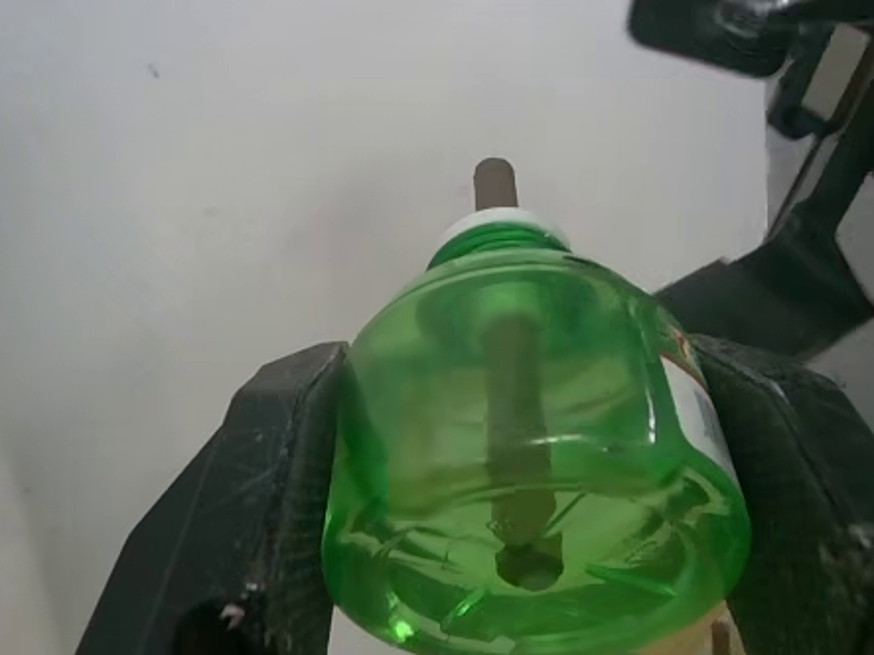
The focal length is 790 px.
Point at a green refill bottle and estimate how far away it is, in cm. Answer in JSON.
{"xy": [537, 508], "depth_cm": 7.5}
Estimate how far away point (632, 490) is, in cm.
7.2
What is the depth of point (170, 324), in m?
0.217
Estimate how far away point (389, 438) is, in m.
0.078
